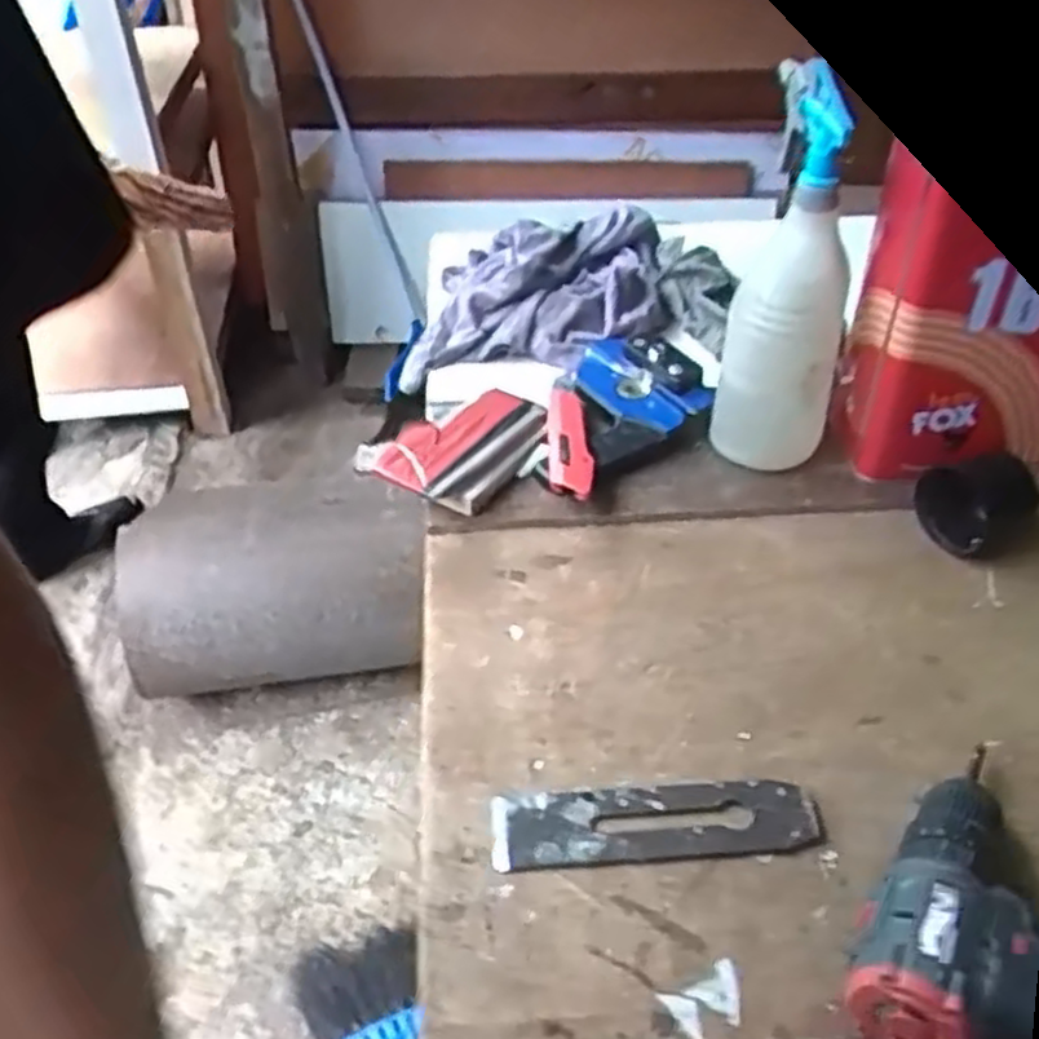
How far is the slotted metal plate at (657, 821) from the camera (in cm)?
54.2
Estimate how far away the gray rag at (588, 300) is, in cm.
96.8
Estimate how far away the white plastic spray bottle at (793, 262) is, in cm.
72.9
